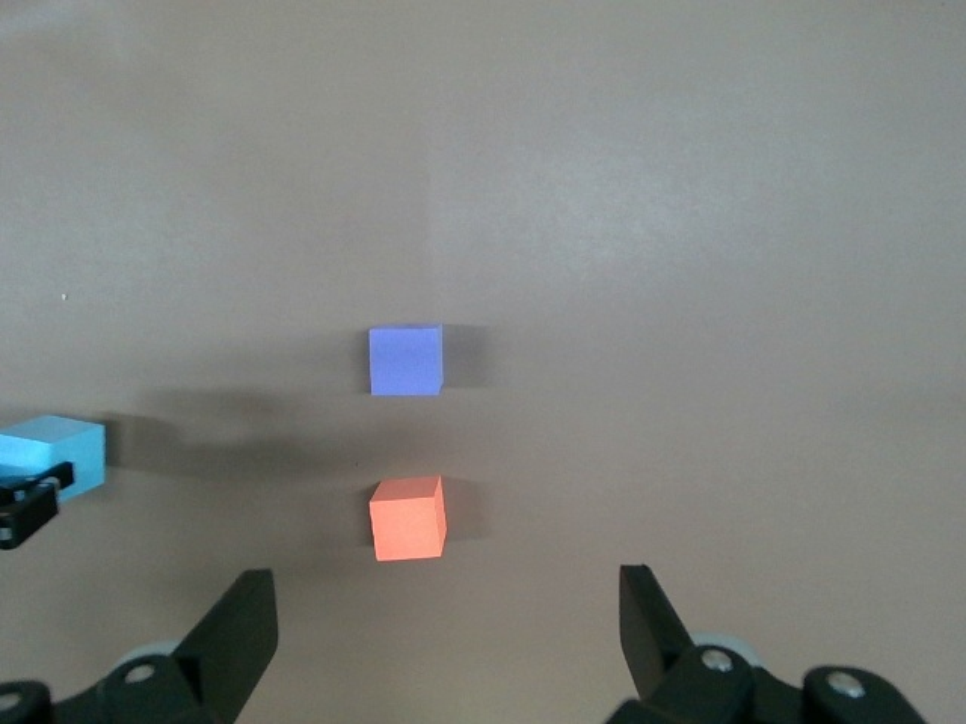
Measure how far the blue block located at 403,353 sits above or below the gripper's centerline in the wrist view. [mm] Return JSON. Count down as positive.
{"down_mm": -28}

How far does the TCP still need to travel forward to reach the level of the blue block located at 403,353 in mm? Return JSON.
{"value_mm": 361}

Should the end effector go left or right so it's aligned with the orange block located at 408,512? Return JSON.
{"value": "left"}

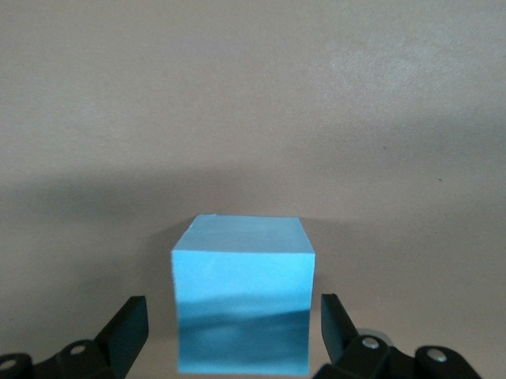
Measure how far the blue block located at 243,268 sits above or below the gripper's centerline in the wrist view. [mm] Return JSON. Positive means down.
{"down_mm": -32}

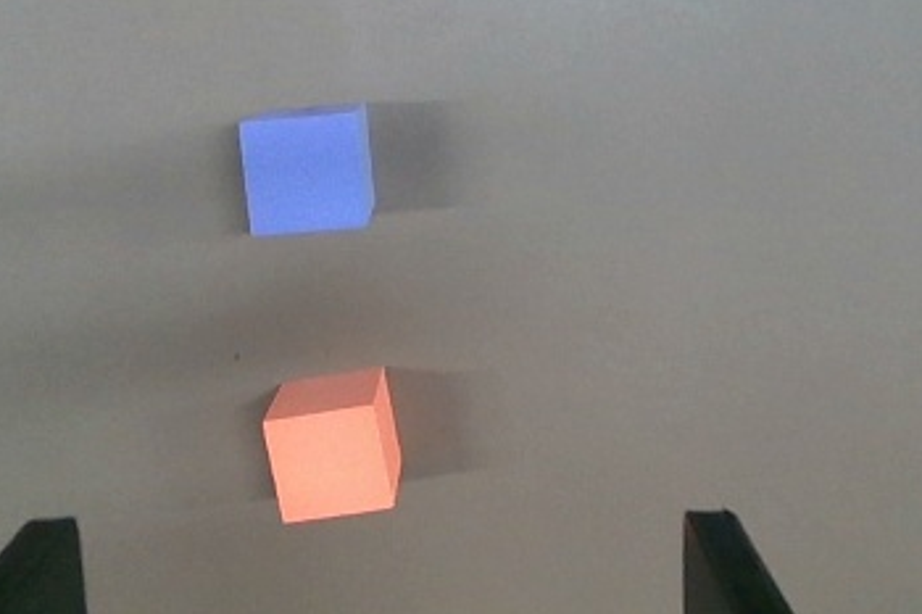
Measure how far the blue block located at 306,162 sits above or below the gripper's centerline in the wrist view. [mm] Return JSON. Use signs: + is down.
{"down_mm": -17}

